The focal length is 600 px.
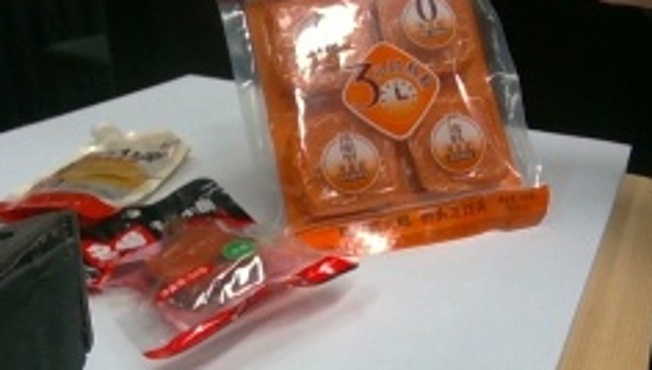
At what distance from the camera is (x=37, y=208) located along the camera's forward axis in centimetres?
37.0

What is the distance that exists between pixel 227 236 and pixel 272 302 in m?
0.044

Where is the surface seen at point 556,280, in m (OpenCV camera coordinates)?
(0.128, 0.053, 0.330)

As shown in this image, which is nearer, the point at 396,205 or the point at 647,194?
the point at 396,205

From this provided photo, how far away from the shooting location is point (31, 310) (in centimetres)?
7.9

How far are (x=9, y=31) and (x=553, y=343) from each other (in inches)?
96.12

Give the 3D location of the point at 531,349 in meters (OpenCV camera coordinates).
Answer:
(0.096, 0.076, 0.274)

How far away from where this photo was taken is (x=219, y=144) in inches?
20.52

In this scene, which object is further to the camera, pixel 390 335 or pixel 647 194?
pixel 647 194

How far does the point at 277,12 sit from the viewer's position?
0.369 metres

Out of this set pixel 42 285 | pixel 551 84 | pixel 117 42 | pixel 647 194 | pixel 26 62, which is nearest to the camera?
pixel 42 285

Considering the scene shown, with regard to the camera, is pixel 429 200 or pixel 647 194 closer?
pixel 429 200

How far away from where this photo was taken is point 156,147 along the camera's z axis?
480 millimetres

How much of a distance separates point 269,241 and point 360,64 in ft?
0.413

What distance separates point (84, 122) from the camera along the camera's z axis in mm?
569

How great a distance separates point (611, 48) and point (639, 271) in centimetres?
75.1

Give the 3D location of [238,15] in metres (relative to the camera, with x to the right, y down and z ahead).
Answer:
(-0.053, -0.102, 0.367)

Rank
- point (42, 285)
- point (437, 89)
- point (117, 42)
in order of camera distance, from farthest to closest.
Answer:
1. point (117, 42)
2. point (437, 89)
3. point (42, 285)

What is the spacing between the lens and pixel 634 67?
3.299ft

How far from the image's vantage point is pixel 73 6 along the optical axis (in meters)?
2.433

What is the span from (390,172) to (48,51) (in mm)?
1774

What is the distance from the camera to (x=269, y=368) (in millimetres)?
259

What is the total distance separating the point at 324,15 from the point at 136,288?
197 millimetres
